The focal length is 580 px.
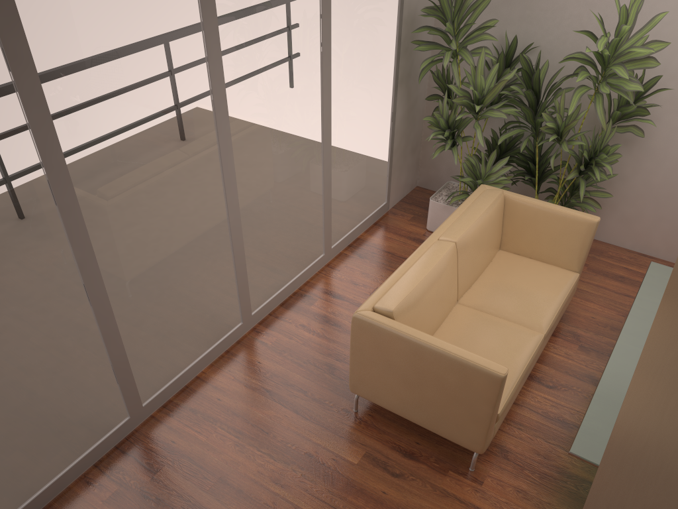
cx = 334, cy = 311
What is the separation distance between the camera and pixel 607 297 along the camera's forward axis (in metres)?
4.54

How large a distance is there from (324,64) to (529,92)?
1516mm

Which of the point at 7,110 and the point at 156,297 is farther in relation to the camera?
the point at 156,297

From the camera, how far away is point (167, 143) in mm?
2945

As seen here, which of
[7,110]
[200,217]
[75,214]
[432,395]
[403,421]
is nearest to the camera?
[7,110]

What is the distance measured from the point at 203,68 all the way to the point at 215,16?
253 mm

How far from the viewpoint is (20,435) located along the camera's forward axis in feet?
9.29

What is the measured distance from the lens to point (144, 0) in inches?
100

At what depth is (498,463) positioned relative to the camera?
11.0 feet

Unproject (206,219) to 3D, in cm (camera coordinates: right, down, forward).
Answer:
(-74, -54, 340)

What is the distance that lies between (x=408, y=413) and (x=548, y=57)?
10.2 ft

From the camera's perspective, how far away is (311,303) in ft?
14.7

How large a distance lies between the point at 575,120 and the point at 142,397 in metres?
3.32

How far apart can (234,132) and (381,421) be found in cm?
192

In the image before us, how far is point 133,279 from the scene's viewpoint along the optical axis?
121 inches

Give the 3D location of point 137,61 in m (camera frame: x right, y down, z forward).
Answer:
(-0.89, -1.12, 2.63)

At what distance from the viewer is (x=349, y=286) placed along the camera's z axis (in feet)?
15.2

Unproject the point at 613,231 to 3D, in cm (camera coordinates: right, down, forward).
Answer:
(240, -69, 504)

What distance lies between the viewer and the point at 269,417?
142 inches

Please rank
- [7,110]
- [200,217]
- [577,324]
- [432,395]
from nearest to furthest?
[7,110]
[432,395]
[200,217]
[577,324]

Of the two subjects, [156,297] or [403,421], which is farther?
[403,421]

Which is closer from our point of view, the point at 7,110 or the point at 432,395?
the point at 7,110

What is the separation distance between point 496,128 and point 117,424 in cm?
391
